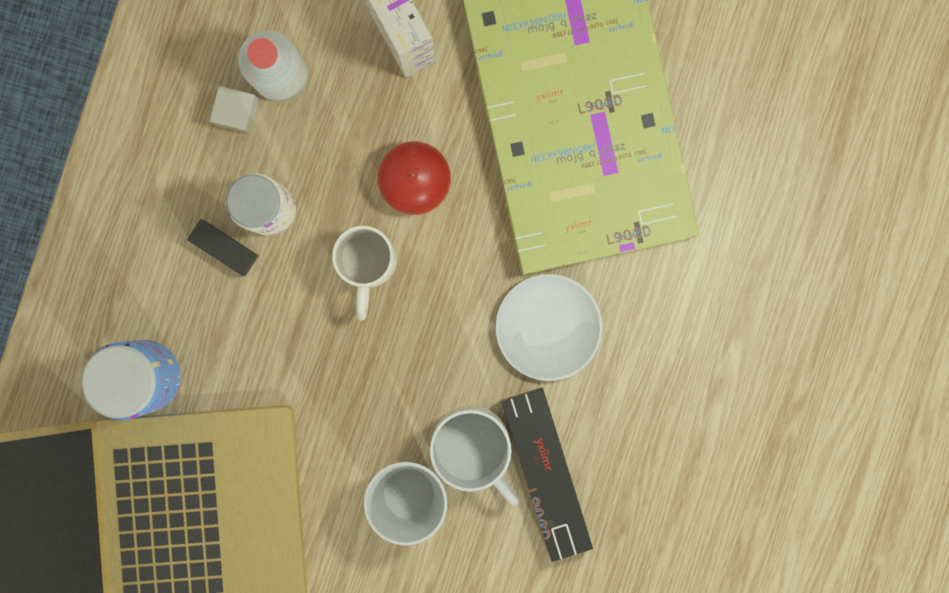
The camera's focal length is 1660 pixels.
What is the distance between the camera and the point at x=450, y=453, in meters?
1.86
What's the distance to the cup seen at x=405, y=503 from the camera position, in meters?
1.86
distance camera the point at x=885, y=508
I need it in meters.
1.87
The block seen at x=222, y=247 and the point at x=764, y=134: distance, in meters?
0.62
